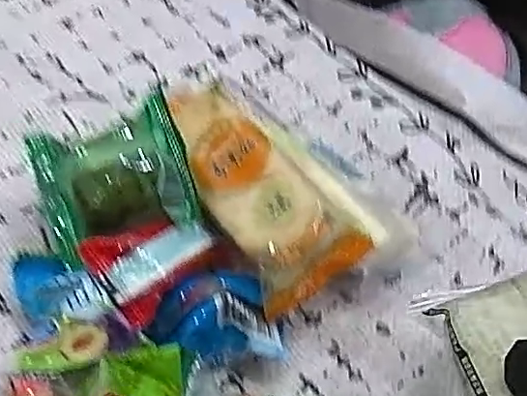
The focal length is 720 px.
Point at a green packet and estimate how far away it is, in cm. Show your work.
Pixel: (124, 177)
Edge pixels: (40, 204), (183, 154)
Size in pixels = sqrt((183 - 40)^2 + (204 - 154)^2) = 151 px
True size: about 5.5 cm
Depth = focal length * true size / size in pixels = 720 * 5.5 / 151 = 26.2 cm
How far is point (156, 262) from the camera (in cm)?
25.0
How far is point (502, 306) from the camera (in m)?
0.22
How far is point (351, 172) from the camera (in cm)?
29.7
